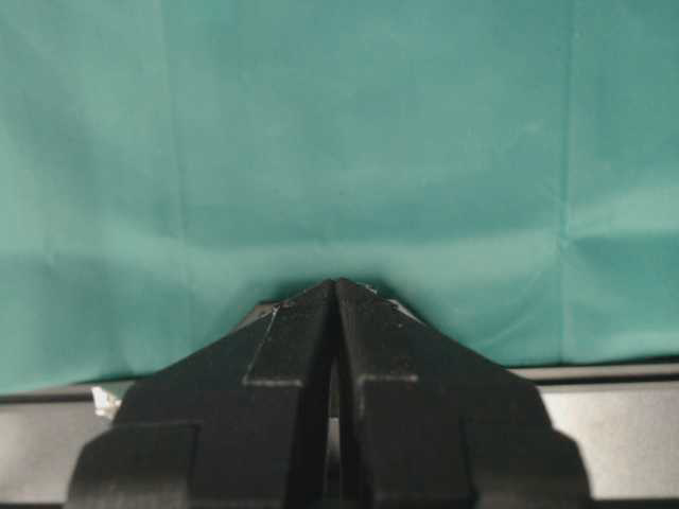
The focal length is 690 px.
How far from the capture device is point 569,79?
1.293 ft

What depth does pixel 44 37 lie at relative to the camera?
400 millimetres

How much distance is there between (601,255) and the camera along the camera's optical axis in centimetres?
42.5

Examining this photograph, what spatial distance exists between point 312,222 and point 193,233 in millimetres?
75

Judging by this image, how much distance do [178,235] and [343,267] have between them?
0.105 m

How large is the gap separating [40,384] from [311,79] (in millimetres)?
275

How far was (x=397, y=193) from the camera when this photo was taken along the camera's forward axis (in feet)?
1.373

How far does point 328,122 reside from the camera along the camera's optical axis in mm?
407

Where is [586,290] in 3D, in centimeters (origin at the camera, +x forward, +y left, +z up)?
(43.2, -15.7, -1.4)

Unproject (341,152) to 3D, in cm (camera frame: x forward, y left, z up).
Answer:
(41.2, -0.4, 6.9)

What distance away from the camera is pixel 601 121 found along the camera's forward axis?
401 millimetres

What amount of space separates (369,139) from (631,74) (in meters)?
0.153

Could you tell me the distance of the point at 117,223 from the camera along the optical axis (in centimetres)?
43.4

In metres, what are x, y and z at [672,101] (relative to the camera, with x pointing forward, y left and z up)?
(0.395, -0.194, 0.095)

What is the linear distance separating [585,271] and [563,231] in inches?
1.19

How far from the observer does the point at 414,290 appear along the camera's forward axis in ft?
1.432

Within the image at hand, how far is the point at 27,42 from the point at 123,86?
60mm

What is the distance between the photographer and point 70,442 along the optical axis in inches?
19.16
